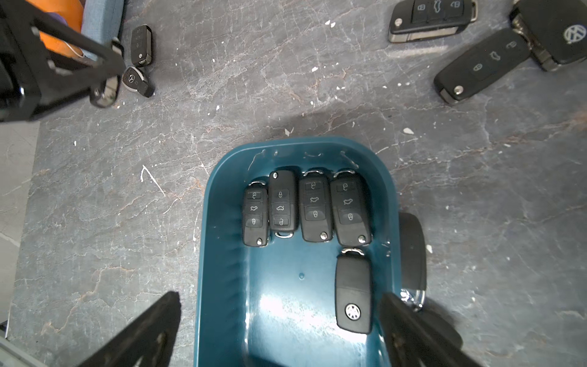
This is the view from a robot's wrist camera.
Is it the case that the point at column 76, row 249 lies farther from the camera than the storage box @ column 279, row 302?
yes
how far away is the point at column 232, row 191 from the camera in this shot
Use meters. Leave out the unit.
0.225
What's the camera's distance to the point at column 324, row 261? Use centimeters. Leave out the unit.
21.4
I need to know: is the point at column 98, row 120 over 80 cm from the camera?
no
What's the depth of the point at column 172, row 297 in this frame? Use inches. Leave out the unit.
3.5
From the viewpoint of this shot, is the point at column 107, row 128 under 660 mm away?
yes
